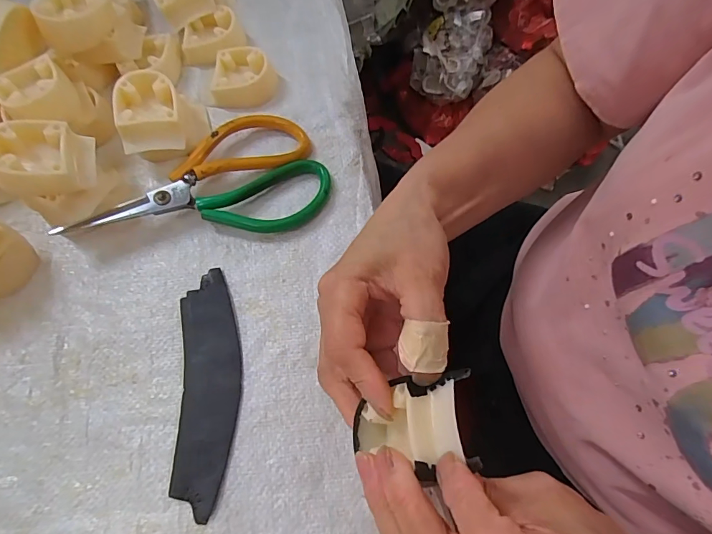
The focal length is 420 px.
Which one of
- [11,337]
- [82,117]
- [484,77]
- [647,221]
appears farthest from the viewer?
[484,77]

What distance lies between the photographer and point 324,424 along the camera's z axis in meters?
0.264

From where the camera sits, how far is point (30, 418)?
267mm

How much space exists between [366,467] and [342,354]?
0.053 m

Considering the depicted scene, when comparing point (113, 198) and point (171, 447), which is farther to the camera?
point (113, 198)

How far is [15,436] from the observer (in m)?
0.263

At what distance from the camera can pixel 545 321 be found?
28.1cm

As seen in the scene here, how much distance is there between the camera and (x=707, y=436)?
0.612ft

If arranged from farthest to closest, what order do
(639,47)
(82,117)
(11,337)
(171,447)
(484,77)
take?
(484,77) → (82,117) → (11,337) → (171,447) → (639,47)

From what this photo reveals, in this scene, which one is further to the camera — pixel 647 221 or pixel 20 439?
pixel 20 439

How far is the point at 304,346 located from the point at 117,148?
22.9 centimetres

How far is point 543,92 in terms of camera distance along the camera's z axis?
0.293 meters

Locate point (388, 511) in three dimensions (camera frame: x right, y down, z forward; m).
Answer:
(0.013, 0.103, 0.169)

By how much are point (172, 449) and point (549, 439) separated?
270 millimetres

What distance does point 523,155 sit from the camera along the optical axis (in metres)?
0.284

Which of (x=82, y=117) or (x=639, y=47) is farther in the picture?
(x=82, y=117)

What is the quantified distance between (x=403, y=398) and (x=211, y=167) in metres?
0.231

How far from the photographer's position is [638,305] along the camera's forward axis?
0.707ft

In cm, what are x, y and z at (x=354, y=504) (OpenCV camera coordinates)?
(-0.1, 14.4, 24.4)

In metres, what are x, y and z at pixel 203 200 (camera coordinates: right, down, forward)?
(-0.113, -0.049, 0.315)

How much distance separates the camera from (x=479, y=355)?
15.03 inches

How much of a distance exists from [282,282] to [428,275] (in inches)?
5.27

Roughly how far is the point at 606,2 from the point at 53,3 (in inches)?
15.33
